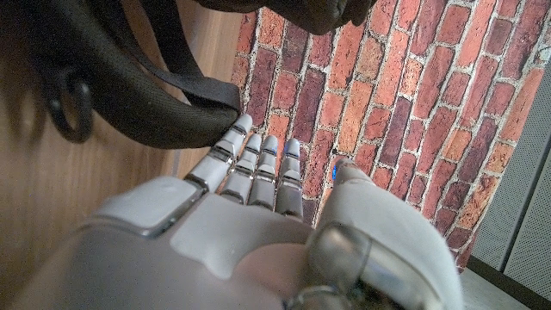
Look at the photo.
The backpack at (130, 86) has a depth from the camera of 3.4 inches.
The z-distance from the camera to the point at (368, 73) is 20.4 inches.
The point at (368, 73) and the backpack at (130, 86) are 22.3 inches apart.
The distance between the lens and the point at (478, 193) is 24.3 inches.
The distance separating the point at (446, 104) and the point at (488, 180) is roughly 10.8 inches.
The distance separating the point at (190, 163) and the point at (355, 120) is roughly 17.4 inches.
